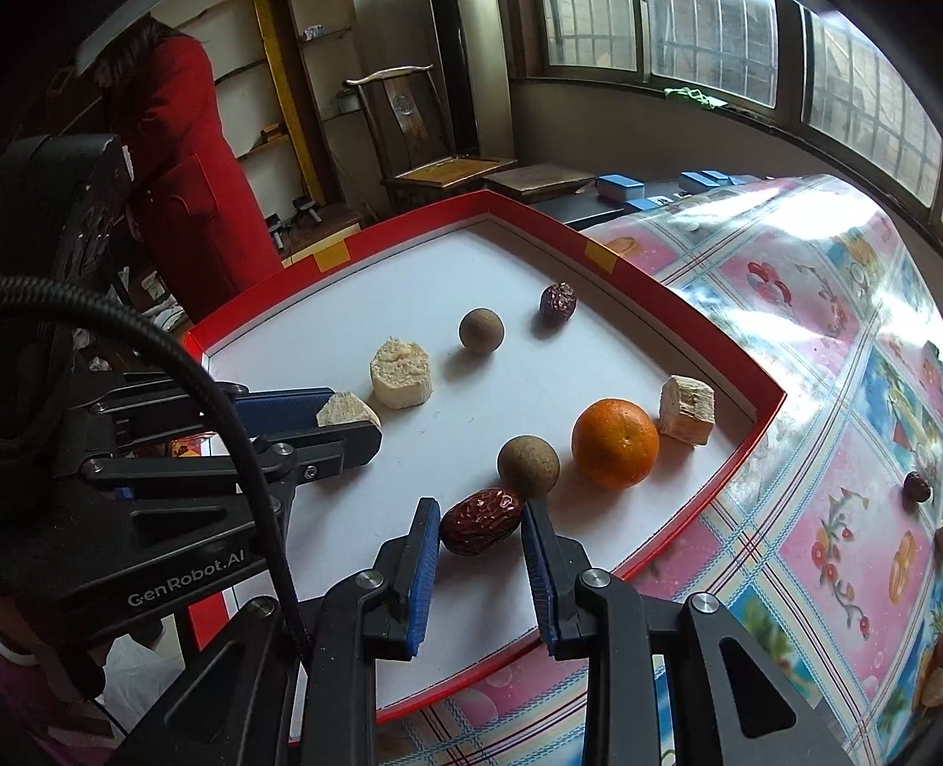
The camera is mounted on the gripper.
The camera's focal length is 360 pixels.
Q: To keep a napkin apart from the pale chunk located at x=685, y=410, which side of the photo, right or left, should it be placed on?
A: Left
Q: Which way should I slide the crop box to centre the pale chunk located at x=685, y=410, left or right?
A: Right
